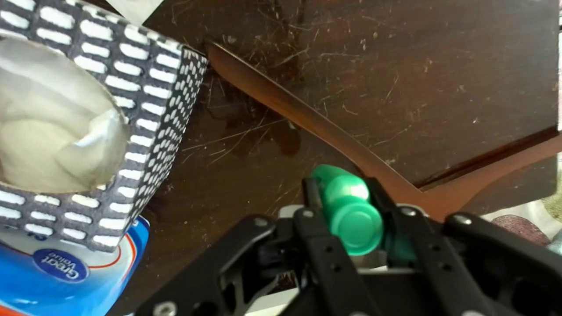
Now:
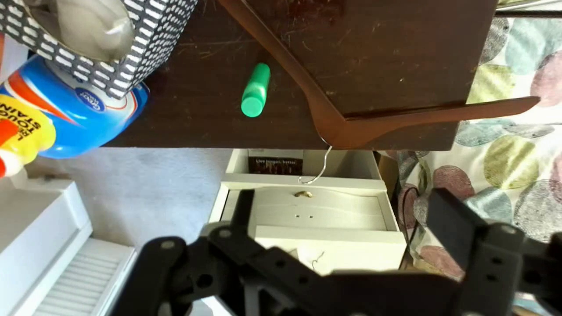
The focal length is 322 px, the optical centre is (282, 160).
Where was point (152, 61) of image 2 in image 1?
[155, 176]
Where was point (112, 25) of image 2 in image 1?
[87, 129]
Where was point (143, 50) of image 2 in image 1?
[146, 156]
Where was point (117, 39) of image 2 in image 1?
[98, 150]
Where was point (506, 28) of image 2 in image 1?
hidden
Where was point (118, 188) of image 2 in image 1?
out of view
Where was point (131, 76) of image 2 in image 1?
[128, 206]
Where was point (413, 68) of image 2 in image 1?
[485, 103]
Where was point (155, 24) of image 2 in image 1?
[162, 109]
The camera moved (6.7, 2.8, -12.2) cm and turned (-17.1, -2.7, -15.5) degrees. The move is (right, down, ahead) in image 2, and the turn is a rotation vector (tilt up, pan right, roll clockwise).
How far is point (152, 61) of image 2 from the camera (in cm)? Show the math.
In image 1: (155, 176)
Lens distortion: small
With the camera's turn undone = (155, 176) rotated by (17.1, 2.7, 15.5) degrees = (180, 46)
Shift in x = 180 - 152 = 28 px
Pixels from centre = 180 - 282 = -102 px
Depth = (focal length · move right - pixels from centre · move ahead) / shift = (322 · 6.7 - (-102) · (-12.2)) / 28 = (2157.4 - 1244.4) / 28 = 913 / 28 = 32.6 cm
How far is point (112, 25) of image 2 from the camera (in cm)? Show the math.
In image 1: (87, 129)
Lens distortion: small
With the camera's turn undone = (87, 129) rotated by (17.1, 2.7, 15.5) degrees = (118, -26)
Shift in y = -26 - 25 = -51 px
Pixels from centre = -26 - 160 = -186 px
Depth = (focal length · move down - pixels from centre · move ahead) / shift = (322 · 2.8 - (-186) · (-12.2)) / (-51) = (901.6 - 2269.2) / (-51) = -1367.6 / (-51) = 26.8 cm
